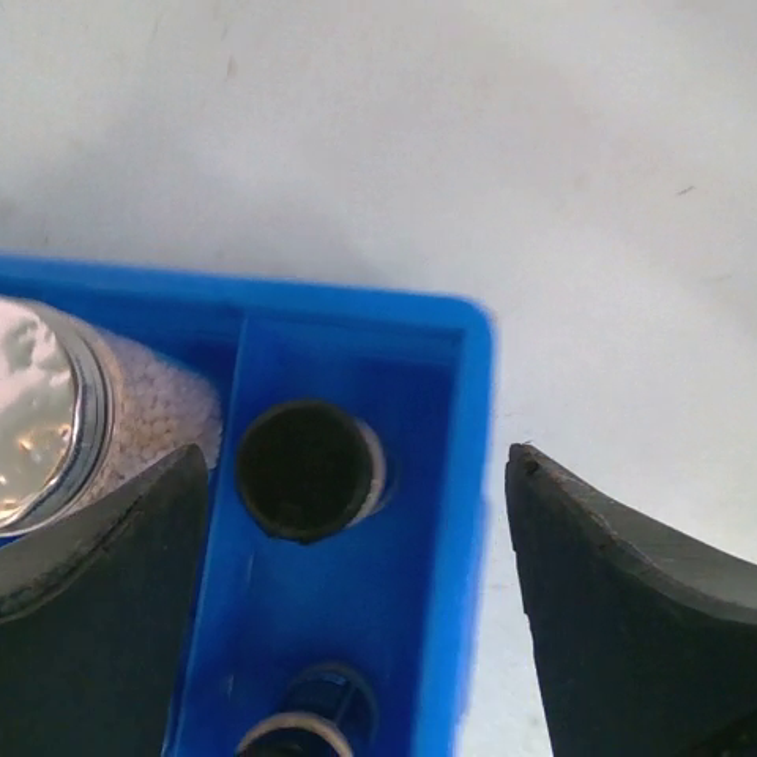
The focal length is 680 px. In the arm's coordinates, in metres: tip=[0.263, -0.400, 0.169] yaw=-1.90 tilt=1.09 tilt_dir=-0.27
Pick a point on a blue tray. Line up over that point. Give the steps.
Blue tray: pixel (357, 600)
Spot straight below the gripper: (376, 474)
Error right in the image ≈ -0.020 m
Error up in the image ≈ -0.046 m
Image right, in the arm's axes = (cos(yaw), sin(yaw)) = (cos(-1.90), sin(-1.90)) = (-0.323, -0.946)
Image up, in the arm's axes = (-sin(yaw), cos(yaw)) = (0.946, -0.323)
Move = error right × image right + error up × image up = -0.020 × (-0.323, -0.946) + (-0.046) × (0.946, -0.323) = (-0.037, 0.034) m
New position = tip + move = (0.263, -0.400) + (-0.037, 0.034) = (0.226, -0.366) m
Distance to move = √((-0.037)² + 0.034²) = 0.050 m
Lined up before moving (within 0.02 m)? 0.050 ≥ 0.02, so no
